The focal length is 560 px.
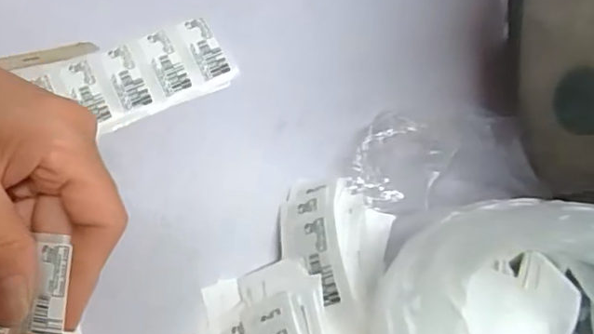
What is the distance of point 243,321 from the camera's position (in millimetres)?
296

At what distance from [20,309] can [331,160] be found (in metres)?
0.192

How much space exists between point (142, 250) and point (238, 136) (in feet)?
0.279

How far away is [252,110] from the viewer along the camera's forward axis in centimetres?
33.6

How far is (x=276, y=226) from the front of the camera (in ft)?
1.045

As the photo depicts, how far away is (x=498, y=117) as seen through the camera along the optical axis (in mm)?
331

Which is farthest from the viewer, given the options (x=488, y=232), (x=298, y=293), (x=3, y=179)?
(x=298, y=293)

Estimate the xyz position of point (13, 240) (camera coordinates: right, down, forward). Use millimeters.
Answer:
(-103, 27, 194)

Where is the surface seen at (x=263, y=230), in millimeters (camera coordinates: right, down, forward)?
(-21, 34, 317)

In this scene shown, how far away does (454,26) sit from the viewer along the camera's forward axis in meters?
0.380

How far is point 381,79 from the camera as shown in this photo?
1.173 ft

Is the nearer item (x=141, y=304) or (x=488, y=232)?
(x=488, y=232)

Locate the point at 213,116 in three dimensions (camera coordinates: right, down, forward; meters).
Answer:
(-0.050, -0.030, 0.329)

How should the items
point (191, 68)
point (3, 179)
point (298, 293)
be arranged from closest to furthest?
point (3, 179), point (298, 293), point (191, 68)

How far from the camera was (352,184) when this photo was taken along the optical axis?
319mm

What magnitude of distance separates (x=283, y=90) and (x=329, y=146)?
0.140ft

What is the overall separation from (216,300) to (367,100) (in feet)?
0.479

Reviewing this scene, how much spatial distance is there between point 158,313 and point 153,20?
173 millimetres

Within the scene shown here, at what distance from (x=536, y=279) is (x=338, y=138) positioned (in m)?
0.118

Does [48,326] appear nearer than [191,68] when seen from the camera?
Yes

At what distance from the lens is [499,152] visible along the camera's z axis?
0.326 metres

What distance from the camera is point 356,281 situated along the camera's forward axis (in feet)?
0.945

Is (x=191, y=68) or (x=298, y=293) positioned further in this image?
(x=191, y=68)
